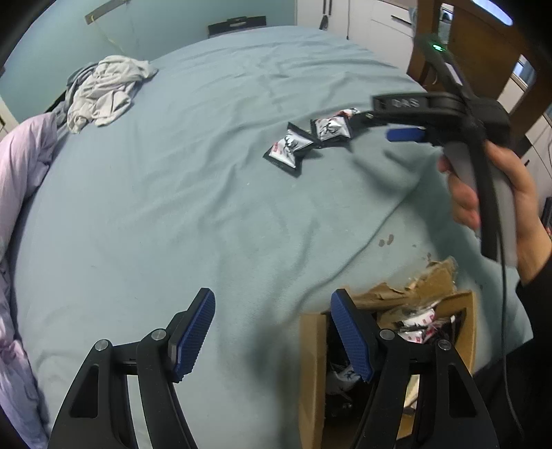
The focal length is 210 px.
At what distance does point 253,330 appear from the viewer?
0.197 metres

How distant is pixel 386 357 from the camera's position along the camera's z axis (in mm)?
60

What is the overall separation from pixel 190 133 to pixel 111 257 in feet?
0.736

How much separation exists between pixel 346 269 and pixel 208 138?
0.266m

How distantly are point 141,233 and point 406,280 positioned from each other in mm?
331

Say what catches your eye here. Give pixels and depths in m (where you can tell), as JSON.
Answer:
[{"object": "teal bed sheet", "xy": [189, 207], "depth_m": 0.248}, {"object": "crumpled grey garment", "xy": [106, 90]}, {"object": "torn cardboard box", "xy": [312, 372], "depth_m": 0.126}, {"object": "lilac duvet", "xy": [20, 165]}, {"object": "wooden chair", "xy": [483, 45]}]

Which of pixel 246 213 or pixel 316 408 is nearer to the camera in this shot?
pixel 316 408

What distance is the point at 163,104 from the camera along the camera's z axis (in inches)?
13.55

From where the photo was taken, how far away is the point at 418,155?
10.93 inches

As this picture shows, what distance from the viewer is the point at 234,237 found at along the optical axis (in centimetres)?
23.3

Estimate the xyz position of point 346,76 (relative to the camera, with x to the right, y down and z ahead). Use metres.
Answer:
(0.166, -0.359, 0.364)

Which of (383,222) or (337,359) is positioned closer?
(337,359)

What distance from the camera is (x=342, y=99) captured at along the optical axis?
326 mm

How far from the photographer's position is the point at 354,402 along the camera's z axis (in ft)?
0.462

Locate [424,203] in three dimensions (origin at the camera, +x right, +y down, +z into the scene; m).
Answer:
(0.216, -0.045, 0.247)

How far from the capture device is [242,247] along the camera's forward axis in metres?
0.229

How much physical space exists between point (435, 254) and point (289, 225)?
19.9 cm

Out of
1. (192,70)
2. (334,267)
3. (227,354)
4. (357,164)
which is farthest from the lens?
(192,70)
